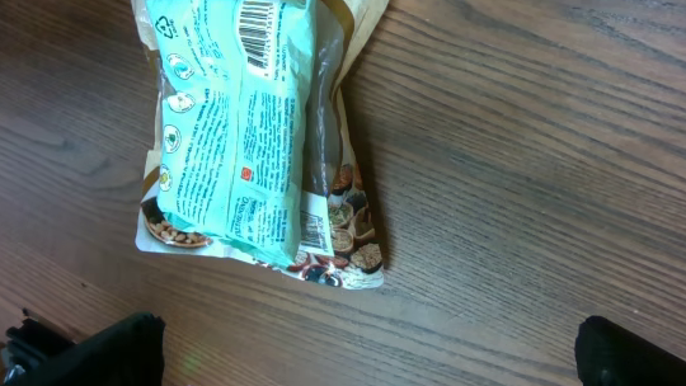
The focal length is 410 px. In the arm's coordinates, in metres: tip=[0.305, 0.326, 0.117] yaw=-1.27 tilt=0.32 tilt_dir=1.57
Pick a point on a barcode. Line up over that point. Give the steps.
Barcode: at (258, 10)
Going straight down, the gripper lands at: (456, 177)
Gap right in the picture ≈ -0.069 m
Gap up in the picture ≈ 0.076 m
Picture right, in the arm's axes = (cos(yaw), sin(yaw)) = (cos(-1.27), sin(-1.27)) = (0.296, -0.955)
Picture up, in the arm's axes = (-sin(yaw), cos(yaw)) = (0.955, 0.296)
Move = gap right · picture right + gap up · picture up = -0.069 · (0.296, -0.955) + 0.076 · (0.955, 0.296) = (0.052, 0.088) m
Target = tip + move = (0.305, 0.326) + (0.052, 0.088) = (0.357, 0.414) m
Distance to move = √(0.052² + 0.088²) = 0.102 m
Already lined up (within 0.02 m)? 0.102 ≥ 0.02, so no
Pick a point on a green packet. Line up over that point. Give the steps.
Green packet: at (235, 26)
Going straight down, the gripper lands at: (456, 177)
Gap right in the picture ≈ -0.079 m
Gap up in the picture ≈ 0.070 m
Picture right, in the arm's axes = (cos(yaw), sin(yaw)) = (cos(-1.27), sin(-1.27)) = (0.296, -0.955)
Picture up, in the arm's axes = (-sin(yaw), cos(yaw)) = (0.955, 0.296)
Move = gap right · picture right + gap up · picture up = -0.079 · (0.296, -0.955) + 0.070 · (0.955, 0.296) = (0.043, 0.096) m
Target = tip + move = (0.305, 0.326) + (0.043, 0.096) = (0.348, 0.422) m
Distance to move = √(0.043² + 0.096²) = 0.105 m
Already lined up (within 0.02 m)? 0.105 ≥ 0.02, so no
